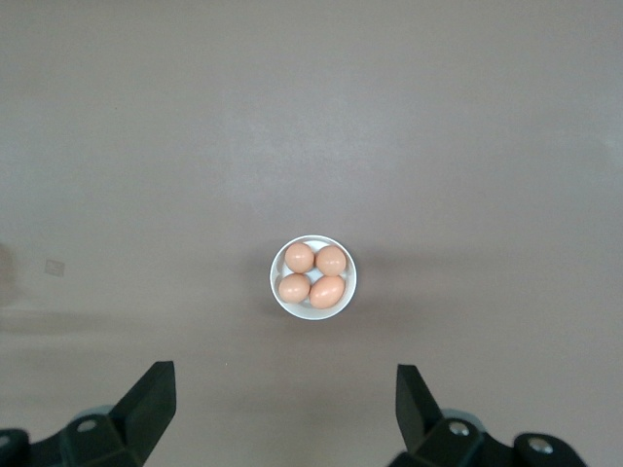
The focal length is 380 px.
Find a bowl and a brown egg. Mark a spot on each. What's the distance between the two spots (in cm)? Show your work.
Bowl: at (304, 310), depth ≈ 52.9 cm
Brown egg: at (327, 291), depth ≈ 52.0 cm
Gap across the image ≈ 4.3 cm
Depth gap = 52.9 - 52.0 = 0.9 cm
Total distance = √(gap across the image² + depth gap²) = √(4.3² + 0.9²) = 4.4 cm
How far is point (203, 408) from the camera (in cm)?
59.4
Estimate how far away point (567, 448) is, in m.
0.10
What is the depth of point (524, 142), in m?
0.54
